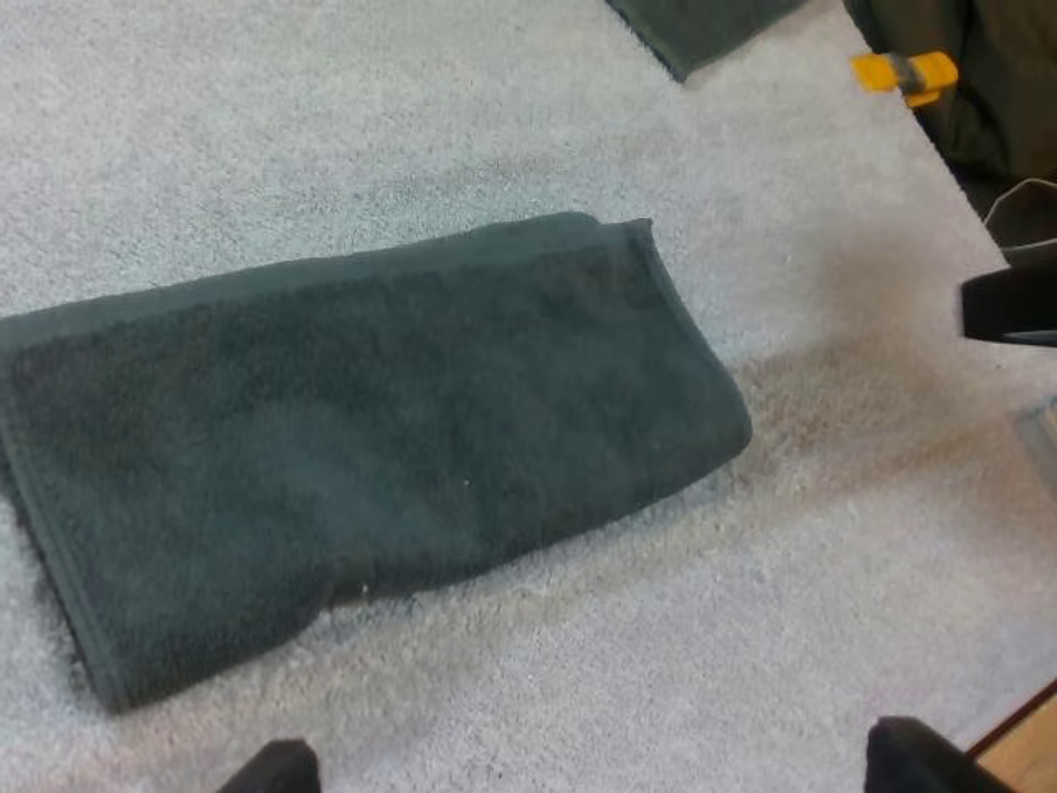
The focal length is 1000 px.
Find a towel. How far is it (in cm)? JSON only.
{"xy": [251, 450], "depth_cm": 34.7}
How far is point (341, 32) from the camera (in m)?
0.453
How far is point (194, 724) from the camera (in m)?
0.306
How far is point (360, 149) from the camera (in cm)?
43.1
